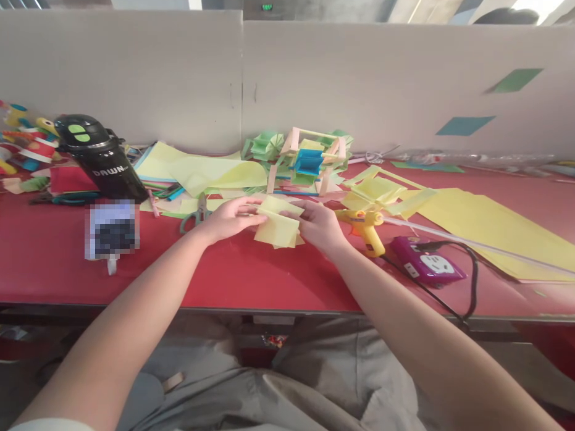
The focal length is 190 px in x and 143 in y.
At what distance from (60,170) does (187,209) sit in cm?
33.7

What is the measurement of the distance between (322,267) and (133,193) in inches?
17.30

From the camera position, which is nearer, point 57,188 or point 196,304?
point 196,304

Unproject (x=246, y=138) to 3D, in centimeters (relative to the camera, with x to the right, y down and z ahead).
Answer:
(-13.5, -33.7, 61.7)

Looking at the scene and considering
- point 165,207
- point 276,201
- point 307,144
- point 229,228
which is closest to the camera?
point 229,228

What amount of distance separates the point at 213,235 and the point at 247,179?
27.8 centimetres

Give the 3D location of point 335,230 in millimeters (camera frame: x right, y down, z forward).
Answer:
(69, 29, 322)

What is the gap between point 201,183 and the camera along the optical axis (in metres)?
0.46

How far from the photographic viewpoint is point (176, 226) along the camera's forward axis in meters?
0.37

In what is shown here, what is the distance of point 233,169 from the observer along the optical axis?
0.47 metres

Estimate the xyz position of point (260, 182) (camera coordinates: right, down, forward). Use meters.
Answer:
(-0.072, -0.115, 0.501)

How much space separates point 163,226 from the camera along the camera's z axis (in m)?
0.36

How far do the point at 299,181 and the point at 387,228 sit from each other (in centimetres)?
22.8

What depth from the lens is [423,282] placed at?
363mm

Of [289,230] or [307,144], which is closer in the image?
[289,230]

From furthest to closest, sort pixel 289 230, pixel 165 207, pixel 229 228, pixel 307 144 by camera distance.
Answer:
pixel 307 144 > pixel 165 207 > pixel 289 230 > pixel 229 228

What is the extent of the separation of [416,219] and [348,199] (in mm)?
174

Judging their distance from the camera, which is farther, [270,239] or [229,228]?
[270,239]

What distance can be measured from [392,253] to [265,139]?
47.6 centimetres

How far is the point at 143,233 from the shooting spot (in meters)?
0.33

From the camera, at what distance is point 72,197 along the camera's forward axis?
1.193 ft

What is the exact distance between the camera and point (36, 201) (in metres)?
0.34

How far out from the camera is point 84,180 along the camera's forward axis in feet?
1.20
